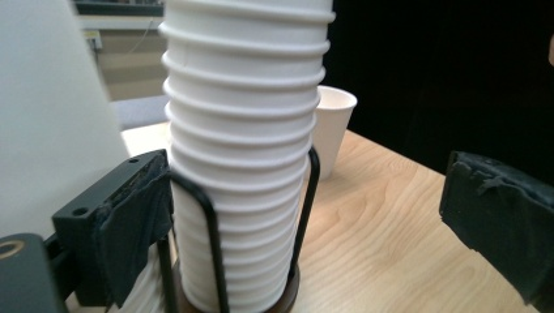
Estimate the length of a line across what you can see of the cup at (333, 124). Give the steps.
Actual size ≈ 12.1 cm
Edge pixels: (327, 177), (337, 89)
Apparent size = √((337 − 327)² + (177 − 89)²) = 89 px
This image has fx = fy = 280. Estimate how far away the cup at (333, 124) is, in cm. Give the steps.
Distance from the camera = focal length × actual size / apparent size = 280 × 12.1 / 89 = 38.1 cm
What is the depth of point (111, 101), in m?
1.456
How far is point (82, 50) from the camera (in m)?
0.095
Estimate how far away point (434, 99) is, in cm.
99.5
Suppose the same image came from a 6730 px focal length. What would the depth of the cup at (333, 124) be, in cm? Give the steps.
Distance from the camera = focal length × actual size / apparent size = 6730 × 12.1 / 89 = 915.0 cm
